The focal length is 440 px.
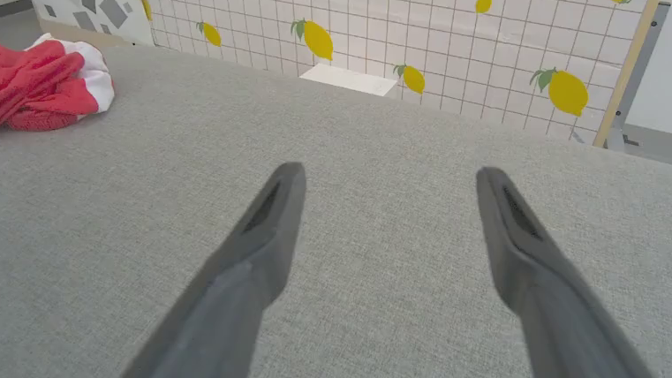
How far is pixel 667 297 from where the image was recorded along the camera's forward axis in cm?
26.4

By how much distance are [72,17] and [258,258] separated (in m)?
1.69

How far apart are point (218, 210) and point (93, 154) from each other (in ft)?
0.47

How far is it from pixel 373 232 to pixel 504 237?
0.23 meters

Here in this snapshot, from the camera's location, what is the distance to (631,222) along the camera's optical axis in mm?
317

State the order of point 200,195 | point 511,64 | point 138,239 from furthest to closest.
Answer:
1. point 511,64
2. point 200,195
3. point 138,239

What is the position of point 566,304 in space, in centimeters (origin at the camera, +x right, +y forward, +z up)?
(3.8, 7.0, -1.9)

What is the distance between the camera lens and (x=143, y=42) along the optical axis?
1.34 metres

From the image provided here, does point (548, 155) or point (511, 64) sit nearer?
point (548, 155)

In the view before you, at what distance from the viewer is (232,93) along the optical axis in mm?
484

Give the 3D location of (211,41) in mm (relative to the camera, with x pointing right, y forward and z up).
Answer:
(-343, 1209, 409)

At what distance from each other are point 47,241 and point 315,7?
2.719 ft

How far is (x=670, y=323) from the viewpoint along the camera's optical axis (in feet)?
0.82

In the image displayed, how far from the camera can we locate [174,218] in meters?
0.33

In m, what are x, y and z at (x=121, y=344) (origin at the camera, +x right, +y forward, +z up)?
(-0.117, 0.260, -0.085)

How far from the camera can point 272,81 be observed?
0.52 m

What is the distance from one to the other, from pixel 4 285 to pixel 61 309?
48mm

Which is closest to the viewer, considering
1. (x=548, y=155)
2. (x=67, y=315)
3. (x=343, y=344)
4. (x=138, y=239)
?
(x=343, y=344)

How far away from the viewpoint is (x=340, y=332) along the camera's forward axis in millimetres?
256

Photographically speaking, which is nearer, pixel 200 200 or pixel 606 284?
pixel 606 284

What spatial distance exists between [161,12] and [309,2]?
1.630ft

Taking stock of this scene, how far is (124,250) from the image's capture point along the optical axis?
308 mm
